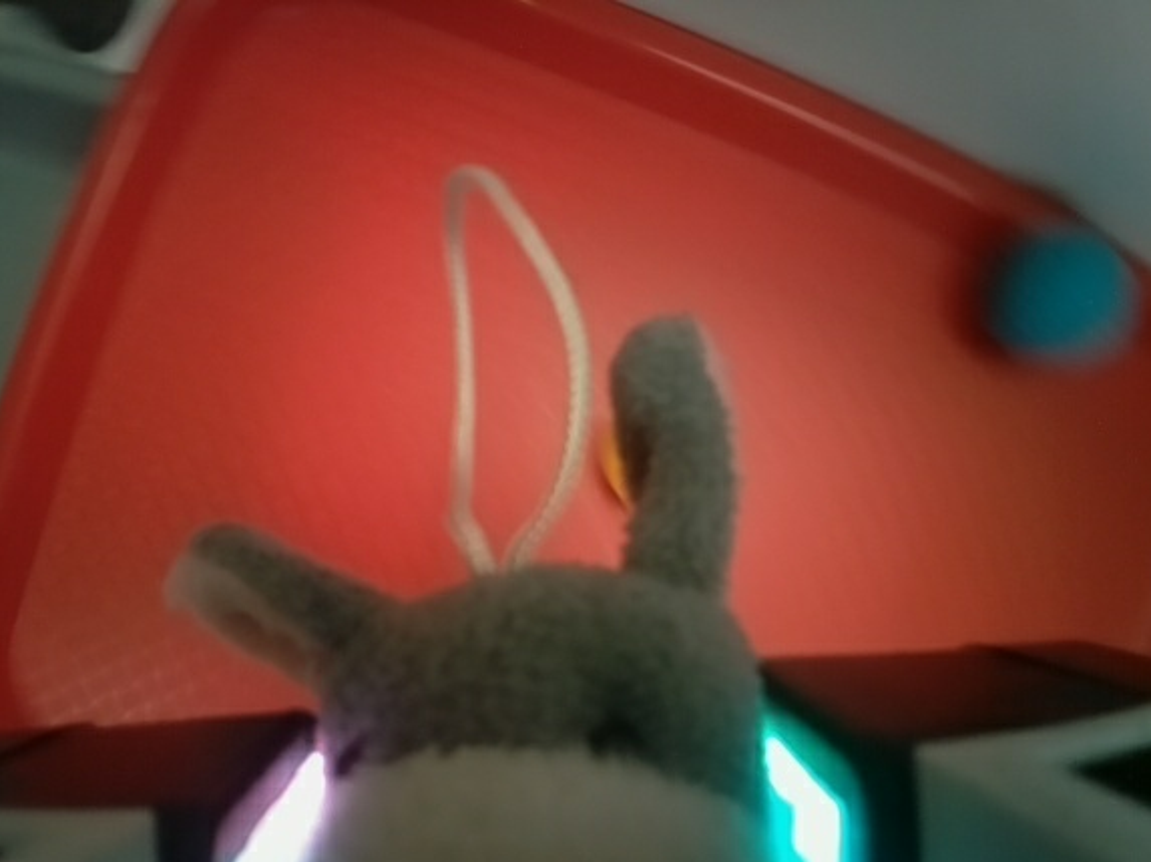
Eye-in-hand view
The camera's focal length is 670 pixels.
**Tell me how far into the scene the red tray sits, measured from the camera. (in millimetres) Just the number.**
199

**teleop here, will the blue sponge fit between the pads at 20 millimetres open? Return a boolean.**
false

